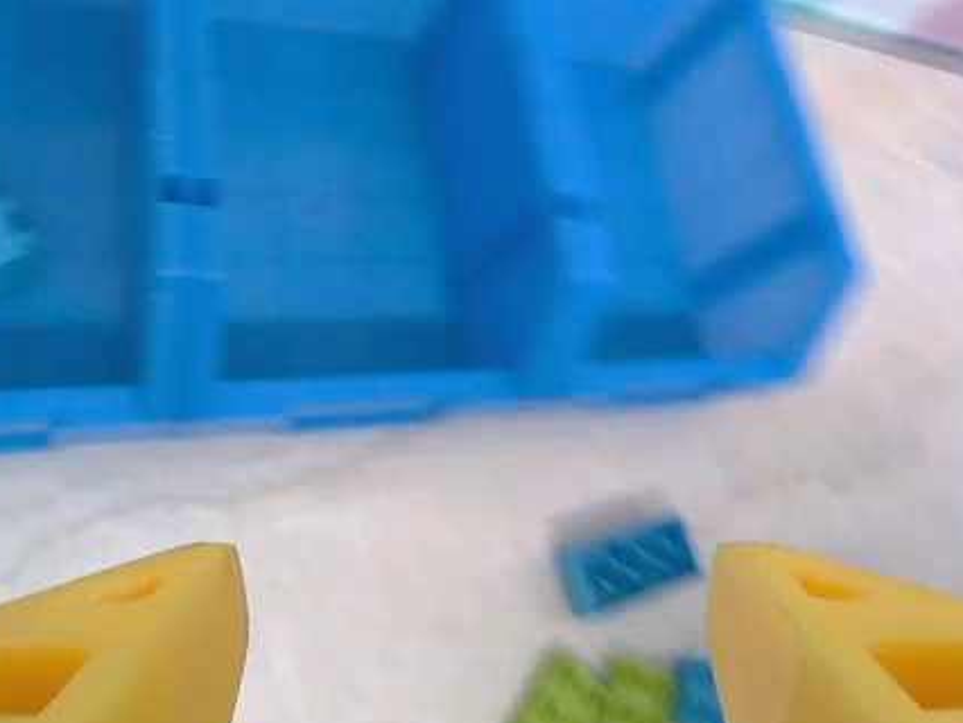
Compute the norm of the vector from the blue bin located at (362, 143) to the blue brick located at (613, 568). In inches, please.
Estimated: 10 in.
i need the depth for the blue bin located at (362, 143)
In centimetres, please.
I'd say 47 cm.
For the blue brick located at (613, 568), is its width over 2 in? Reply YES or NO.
NO
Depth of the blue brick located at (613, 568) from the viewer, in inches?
Looks like 16 in.
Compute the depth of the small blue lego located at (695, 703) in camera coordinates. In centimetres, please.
The small blue lego located at (695, 703) sits about 40 cm away.
